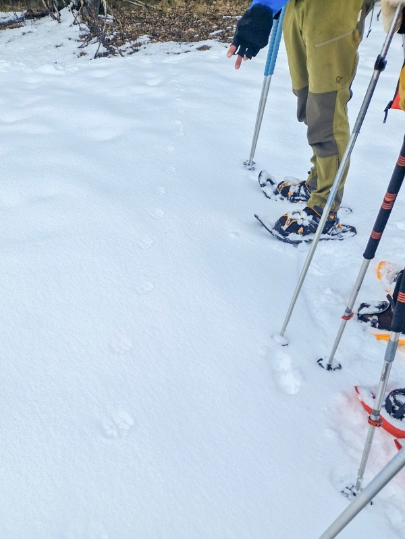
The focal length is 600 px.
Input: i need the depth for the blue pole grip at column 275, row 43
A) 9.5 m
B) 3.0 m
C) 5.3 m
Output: B
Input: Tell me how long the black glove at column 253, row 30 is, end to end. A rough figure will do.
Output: 0.2 m.
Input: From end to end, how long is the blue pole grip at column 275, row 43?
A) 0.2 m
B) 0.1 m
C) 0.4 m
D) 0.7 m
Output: C
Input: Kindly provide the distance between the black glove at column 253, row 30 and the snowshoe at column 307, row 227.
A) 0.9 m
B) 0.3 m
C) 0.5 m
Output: A
